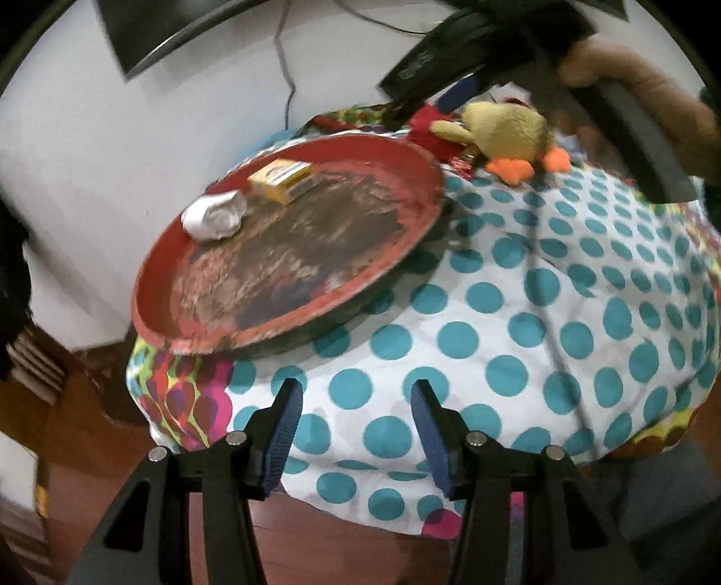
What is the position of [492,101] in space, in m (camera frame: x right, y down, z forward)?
(0.263, -0.402, 0.368)

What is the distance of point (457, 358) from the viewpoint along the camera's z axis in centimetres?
14.2

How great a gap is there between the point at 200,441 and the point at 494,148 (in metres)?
0.360

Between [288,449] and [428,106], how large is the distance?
38.0 centimetres

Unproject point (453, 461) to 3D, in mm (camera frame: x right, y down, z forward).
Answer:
(28, 43, 67)

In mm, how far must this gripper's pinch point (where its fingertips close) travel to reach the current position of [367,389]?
17

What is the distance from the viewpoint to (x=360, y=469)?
143 mm

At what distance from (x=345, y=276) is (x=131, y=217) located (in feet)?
2.459

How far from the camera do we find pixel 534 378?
121 mm

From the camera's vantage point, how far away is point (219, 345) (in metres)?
0.135

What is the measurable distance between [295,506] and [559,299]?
54.7cm

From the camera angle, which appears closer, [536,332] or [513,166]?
[536,332]

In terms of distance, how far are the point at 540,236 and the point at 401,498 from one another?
0.219 meters

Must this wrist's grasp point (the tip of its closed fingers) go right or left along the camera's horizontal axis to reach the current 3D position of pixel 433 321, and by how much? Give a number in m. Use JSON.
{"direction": "right", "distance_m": 0.046}

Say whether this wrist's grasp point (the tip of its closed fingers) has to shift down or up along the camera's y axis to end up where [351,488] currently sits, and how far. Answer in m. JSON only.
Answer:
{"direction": "down", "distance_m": 0.079}

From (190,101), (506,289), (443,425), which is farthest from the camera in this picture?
(190,101)

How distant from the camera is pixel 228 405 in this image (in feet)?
0.512

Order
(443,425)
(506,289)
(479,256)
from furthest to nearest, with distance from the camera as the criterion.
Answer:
(479,256) → (506,289) → (443,425)

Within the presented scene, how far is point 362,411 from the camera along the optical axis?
0.451ft

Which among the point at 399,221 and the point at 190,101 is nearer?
the point at 399,221

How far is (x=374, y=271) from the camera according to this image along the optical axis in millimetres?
142

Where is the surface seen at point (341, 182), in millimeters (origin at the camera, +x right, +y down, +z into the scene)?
(-16, -146, 293)

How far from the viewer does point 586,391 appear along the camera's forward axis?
0.106m

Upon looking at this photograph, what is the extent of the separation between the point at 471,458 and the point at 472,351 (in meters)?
0.082

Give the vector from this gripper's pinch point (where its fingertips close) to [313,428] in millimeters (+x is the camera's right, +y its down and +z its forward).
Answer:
(-22, 29, 7)

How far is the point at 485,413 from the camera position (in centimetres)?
12.0

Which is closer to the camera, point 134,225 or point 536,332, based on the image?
point 536,332
